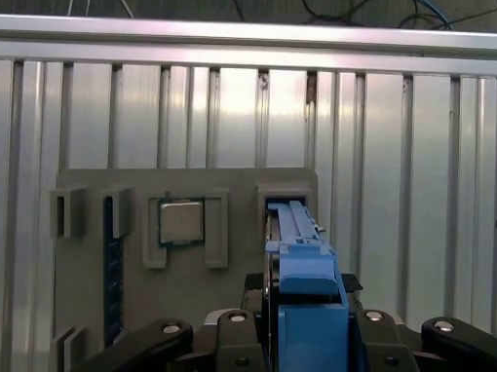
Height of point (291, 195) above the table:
0.042 metres
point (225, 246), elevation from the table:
0.018 metres
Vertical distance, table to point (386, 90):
0.000 metres
